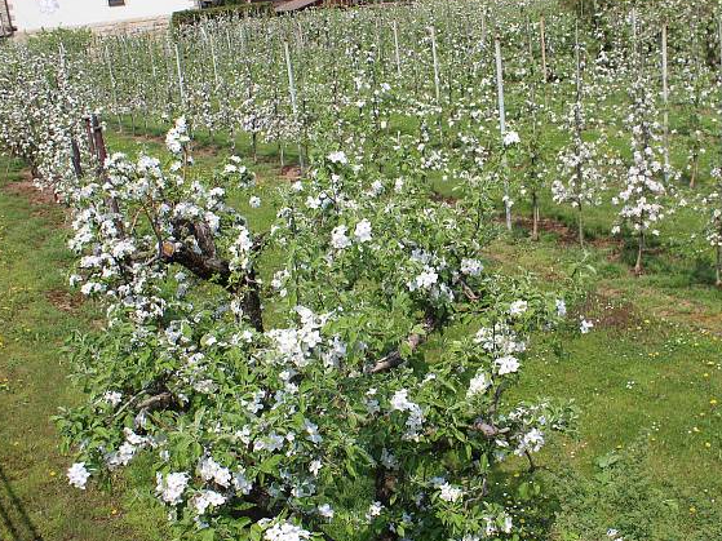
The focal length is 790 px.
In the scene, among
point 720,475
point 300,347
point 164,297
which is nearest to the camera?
point 300,347

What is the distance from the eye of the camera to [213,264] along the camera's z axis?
18.3ft

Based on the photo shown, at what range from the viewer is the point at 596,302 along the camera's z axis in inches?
393

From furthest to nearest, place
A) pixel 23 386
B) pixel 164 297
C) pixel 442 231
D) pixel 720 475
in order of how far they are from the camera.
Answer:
pixel 23 386, pixel 720 475, pixel 164 297, pixel 442 231

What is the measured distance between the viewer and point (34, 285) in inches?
484

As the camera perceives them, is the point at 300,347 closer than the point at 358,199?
Yes

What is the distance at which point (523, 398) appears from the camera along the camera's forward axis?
8034 millimetres

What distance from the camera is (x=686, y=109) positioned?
49.4 feet

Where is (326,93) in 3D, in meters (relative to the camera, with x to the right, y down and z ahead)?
(-0.75, -3.86, 17.31)

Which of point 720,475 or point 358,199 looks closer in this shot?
point 358,199

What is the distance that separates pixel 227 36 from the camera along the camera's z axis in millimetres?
25320

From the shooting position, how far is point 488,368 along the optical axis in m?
4.18

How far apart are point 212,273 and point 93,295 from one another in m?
0.78

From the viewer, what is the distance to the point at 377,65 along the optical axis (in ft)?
62.2

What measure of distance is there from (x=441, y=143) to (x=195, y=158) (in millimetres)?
8015

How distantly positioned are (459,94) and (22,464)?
39.6 feet

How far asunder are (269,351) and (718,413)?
5.40 m

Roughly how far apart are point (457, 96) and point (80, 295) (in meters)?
8.95

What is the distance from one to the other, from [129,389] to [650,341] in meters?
6.30

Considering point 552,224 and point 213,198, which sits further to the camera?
point 552,224

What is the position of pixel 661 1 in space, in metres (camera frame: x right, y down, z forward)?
(8.49, -7.59, 21.62)

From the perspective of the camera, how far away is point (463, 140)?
12959mm

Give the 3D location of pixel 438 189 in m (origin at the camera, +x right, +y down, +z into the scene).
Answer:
(1.47, -1.55, 14.96)
